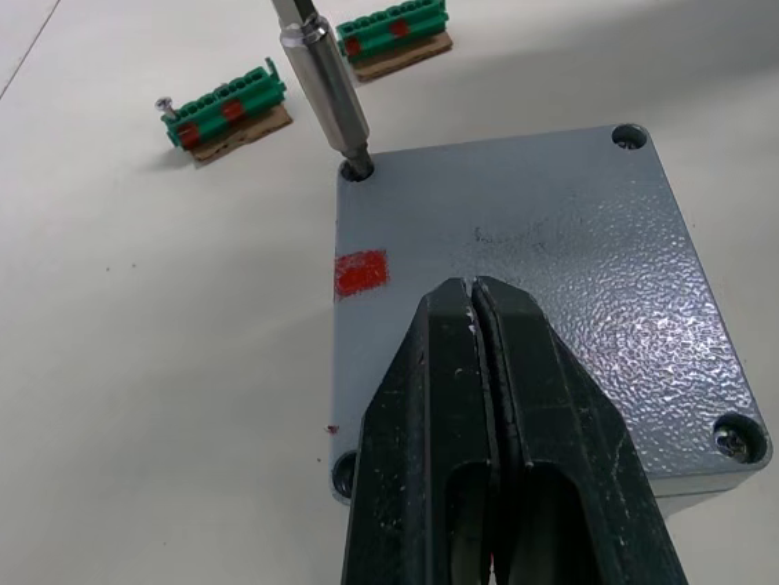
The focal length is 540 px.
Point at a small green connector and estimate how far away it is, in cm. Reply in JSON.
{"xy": [406, 22], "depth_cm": 20.6}
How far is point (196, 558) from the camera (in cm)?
11.8
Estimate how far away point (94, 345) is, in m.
0.158
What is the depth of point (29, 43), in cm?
25.8
